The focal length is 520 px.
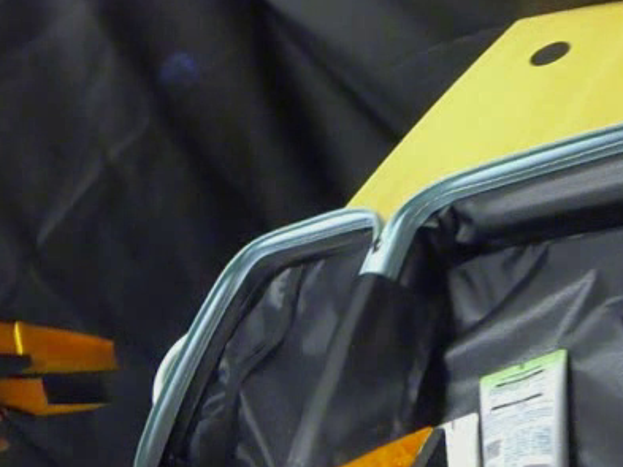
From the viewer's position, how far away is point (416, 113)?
813mm

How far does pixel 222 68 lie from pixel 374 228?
1.739 ft

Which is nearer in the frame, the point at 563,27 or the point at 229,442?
the point at 229,442

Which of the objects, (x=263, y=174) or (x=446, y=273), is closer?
(x=446, y=273)

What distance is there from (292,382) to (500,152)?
28.6cm

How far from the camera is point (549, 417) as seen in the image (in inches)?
8.79

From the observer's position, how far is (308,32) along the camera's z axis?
0.771 meters

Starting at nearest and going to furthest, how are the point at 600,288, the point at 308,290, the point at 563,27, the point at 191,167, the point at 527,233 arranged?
the point at 600,288 < the point at 527,233 < the point at 308,290 < the point at 563,27 < the point at 191,167

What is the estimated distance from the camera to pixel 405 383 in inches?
11.37

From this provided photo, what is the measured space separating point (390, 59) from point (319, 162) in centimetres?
23.2

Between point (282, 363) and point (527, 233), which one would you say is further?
point (282, 363)

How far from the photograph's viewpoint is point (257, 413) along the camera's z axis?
0.373 meters

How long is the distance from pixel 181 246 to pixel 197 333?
371mm

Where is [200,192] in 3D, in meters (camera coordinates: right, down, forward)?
(-0.184, -0.070, 0.810)

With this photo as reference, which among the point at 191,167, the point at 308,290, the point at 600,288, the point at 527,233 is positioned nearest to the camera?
the point at 600,288

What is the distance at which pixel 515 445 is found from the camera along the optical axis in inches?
8.91

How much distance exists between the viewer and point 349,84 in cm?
82.0

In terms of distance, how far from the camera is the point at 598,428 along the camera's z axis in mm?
207

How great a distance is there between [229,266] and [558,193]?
325mm

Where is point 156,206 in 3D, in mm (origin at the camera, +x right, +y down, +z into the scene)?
(-255, -44, 789)

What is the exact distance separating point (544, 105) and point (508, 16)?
0.252 meters

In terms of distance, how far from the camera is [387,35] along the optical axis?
0.729 meters

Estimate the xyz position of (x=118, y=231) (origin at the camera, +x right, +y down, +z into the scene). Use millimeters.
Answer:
(-316, -1, 766)
